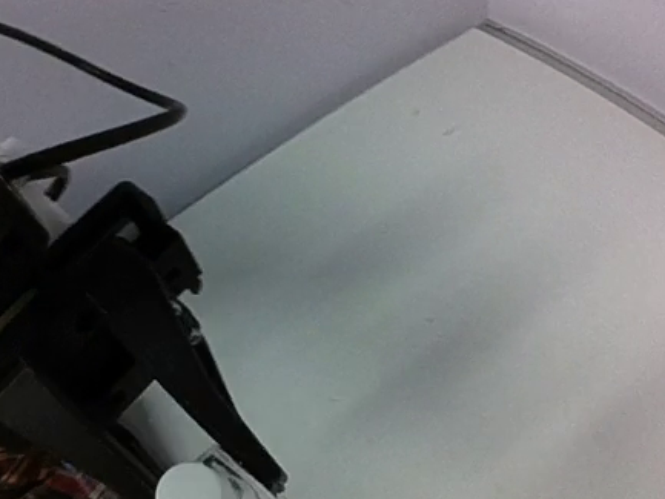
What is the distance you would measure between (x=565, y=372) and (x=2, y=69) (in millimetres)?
639

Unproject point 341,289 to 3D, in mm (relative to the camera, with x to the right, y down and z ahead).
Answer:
(10, 41, 544)

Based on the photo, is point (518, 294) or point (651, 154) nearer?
point (518, 294)

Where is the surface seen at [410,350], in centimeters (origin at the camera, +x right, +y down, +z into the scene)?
(7.3, 9.3, 48.3)

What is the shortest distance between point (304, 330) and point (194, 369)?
38.7 cm

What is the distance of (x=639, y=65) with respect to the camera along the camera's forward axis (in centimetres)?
57.1

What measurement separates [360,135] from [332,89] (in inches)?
4.08

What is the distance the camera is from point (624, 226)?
1.614ft

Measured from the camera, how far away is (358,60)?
721mm

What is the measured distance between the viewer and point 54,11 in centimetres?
47.3

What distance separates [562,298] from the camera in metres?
0.468

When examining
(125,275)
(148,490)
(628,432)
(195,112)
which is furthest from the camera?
(195,112)

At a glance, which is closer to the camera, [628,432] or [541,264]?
[628,432]

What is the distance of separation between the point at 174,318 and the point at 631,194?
20.75 inches

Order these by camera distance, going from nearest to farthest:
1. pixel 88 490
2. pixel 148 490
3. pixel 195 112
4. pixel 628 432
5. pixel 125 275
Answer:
pixel 148 490 < pixel 125 275 < pixel 628 432 < pixel 88 490 < pixel 195 112

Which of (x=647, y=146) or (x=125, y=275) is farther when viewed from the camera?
(x=647, y=146)

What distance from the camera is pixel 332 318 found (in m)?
0.527

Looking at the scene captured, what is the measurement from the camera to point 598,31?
60.0cm

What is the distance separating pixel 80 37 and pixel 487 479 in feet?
1.952

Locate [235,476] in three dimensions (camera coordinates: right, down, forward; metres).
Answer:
(-0.025, 0.059, 0.127)

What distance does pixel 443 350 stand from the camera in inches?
18.64

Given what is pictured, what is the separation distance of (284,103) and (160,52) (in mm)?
192

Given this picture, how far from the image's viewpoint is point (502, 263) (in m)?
0.509
